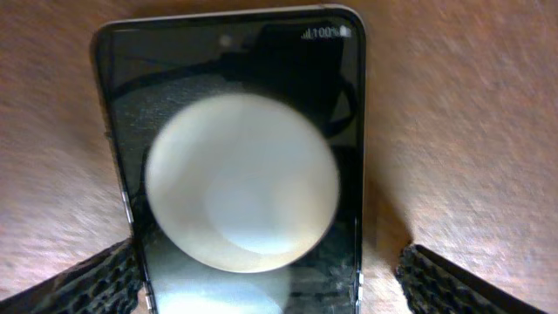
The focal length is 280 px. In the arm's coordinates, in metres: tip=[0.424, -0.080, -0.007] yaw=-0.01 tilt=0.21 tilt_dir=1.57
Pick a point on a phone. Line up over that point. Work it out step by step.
Phone: at (283, 53)
Going straight down, the gripper lands at: (276, 257)
Offset right in the picture ≈ 0.001 m
Offset up in the picture ≈ 0.065 m
Picture right, in the arm's axes = (cos(yaw), sin(yaw)) = (cos(-0.01), sin(-0.01)) = (1.000, -0.010)
Picture up, in the arm's axes = (-sin(yaw), cos(yaw)) = (0.010, 1.000)
Move = offset right × picture right + offset up × picture up = 0.001 × (1.000, -0.010) + 0.065 × (0.010, 1.000) = (0.002, 0.065) m
Goal = tip + move = (0.424, -0.080) + (0.002, 0.065) = (0.426, -0.015) m
Length of the move = √(0.002² + 0.065²) = 0.065 m
Lined up before the move (within 0.02 m)? 0.065 ≥ 0.02, so no
